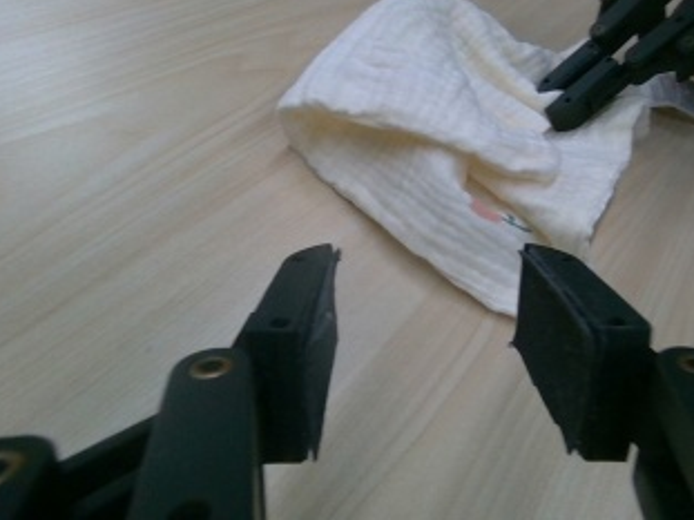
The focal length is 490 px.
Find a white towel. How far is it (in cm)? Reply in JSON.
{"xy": [411, 119], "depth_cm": 19.1}
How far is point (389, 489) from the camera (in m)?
0.145
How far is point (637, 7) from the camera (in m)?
0.243
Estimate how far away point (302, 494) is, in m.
0.139
